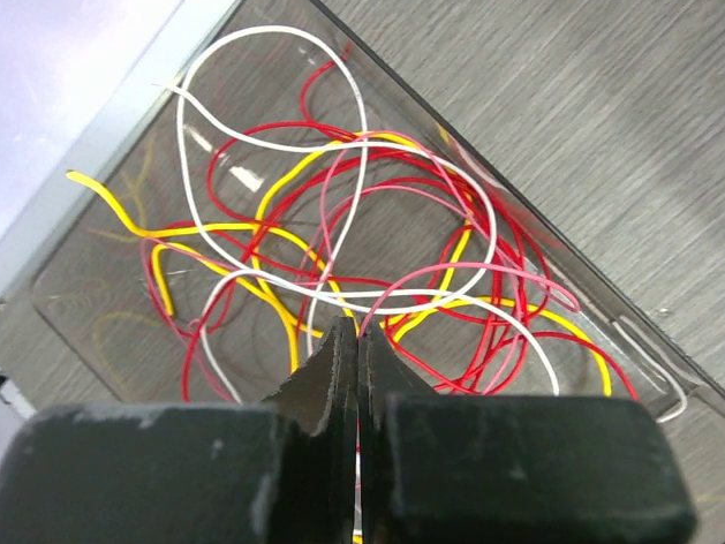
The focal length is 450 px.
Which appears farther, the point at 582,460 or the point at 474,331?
the point at 474,331

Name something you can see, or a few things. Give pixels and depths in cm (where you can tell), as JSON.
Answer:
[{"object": "cables", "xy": [210, 228]}, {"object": "tray", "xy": [550, 242], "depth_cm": 19.3}]

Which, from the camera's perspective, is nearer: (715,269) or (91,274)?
(715,269)

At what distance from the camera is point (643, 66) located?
7.00 inches

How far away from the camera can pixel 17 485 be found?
0.101 feet

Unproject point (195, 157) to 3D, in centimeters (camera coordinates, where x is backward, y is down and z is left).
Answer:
(-22.0, -5.6, 8.1)

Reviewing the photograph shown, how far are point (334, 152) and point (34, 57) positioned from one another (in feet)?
0.46

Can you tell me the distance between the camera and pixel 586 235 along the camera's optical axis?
190 mm

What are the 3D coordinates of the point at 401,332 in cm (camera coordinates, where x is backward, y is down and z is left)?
(-19.6, 2.6, -1.7)

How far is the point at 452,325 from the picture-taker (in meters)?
0.20

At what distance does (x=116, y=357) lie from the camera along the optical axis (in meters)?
0.24

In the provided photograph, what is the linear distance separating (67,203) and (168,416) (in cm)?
26.5

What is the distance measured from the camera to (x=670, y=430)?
19.2cm

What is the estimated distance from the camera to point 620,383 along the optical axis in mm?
192

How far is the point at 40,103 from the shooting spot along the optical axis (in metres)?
0.22

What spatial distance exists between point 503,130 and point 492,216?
39 mm

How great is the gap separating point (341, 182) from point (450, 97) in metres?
0.06

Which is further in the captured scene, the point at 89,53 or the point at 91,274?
the point at 91,274
